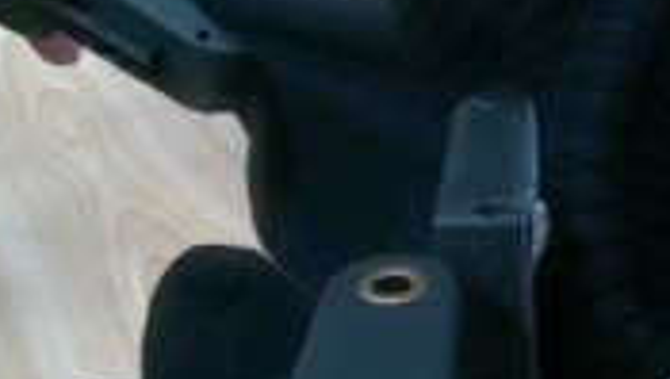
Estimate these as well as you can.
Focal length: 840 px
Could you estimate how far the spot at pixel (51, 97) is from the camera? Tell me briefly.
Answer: Roughly 40.1cm.
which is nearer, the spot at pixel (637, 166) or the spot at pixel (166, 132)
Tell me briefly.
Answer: Should be the spot at pixel (637, 166).
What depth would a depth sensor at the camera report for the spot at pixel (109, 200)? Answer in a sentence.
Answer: I'd say 34.6cm.
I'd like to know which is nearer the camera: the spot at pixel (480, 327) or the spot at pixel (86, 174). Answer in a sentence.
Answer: I'd say the spot at pixel (480, 327).
